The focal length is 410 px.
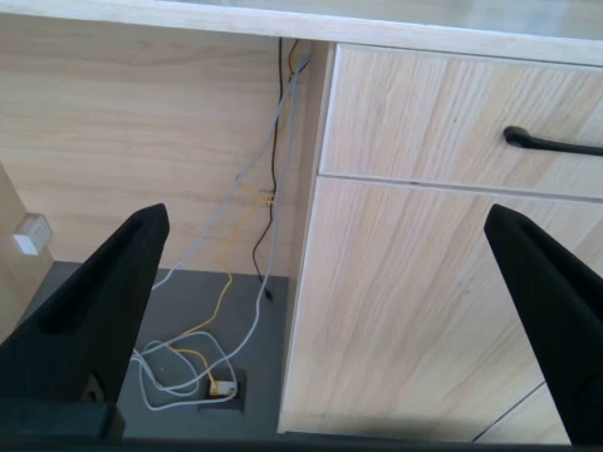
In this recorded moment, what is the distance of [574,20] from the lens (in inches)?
13.16

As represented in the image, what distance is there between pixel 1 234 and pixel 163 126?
0.484 m

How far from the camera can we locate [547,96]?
339 mm

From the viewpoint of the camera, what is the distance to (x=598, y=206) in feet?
1.343

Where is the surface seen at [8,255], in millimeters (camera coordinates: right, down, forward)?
(-712, 72, 965)

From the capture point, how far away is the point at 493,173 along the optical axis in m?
0.392

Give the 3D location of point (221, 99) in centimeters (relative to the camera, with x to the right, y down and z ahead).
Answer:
(-15.4, -24.1, 78.2)

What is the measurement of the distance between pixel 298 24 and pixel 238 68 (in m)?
0.452

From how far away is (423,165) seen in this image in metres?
0.390

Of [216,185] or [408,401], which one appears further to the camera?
[216,185]

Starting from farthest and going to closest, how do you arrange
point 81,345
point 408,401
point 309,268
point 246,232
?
point 246,232
point 408,401
point 309,268
point 81,345

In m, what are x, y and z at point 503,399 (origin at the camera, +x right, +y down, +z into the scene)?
(0.350, 0.303, 0.697)

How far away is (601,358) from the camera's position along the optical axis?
8.0cm

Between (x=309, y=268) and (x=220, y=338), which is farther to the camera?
(x=220, y=338)

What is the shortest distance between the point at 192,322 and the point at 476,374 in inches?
27.95

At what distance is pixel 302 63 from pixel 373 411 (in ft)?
2.126

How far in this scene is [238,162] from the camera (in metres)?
0.883

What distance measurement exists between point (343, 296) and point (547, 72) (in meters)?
0.333

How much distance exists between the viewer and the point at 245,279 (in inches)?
45.62

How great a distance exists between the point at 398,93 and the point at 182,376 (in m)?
0.881

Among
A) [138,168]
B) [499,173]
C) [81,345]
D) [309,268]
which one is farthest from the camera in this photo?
[138,168]

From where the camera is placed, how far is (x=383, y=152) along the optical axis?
0.386 meters

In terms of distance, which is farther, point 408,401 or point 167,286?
point 167,286
